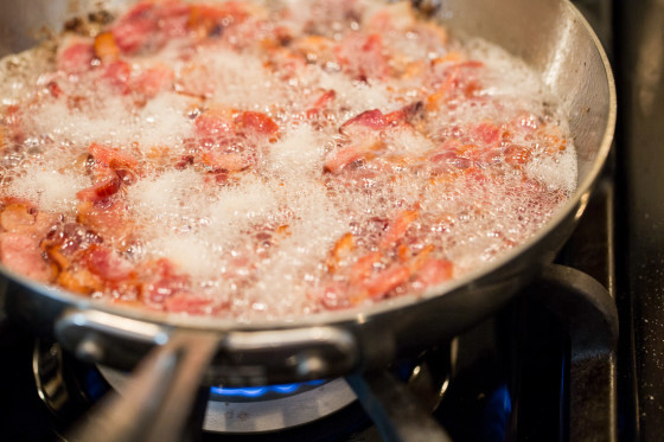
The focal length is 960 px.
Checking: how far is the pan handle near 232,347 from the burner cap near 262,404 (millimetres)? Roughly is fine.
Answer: 98
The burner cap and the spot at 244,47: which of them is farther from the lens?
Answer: spot at 244,47
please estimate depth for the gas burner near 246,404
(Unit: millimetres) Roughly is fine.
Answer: 393
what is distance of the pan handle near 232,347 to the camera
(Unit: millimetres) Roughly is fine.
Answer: 303
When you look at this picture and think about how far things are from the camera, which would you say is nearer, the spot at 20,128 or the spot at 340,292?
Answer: spot at 340,292
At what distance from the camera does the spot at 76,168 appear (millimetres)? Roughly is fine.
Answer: 420
